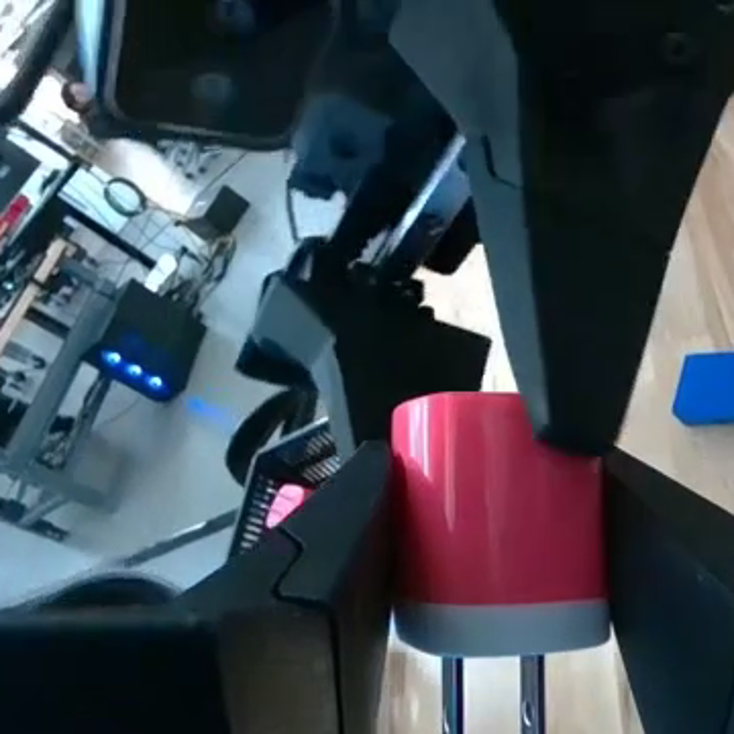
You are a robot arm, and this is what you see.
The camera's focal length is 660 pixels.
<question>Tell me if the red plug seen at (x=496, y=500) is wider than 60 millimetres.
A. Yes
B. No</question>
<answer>B. No</answer>
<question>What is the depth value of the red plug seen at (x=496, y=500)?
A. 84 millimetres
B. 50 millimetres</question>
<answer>A. 84 millimetres</answer>
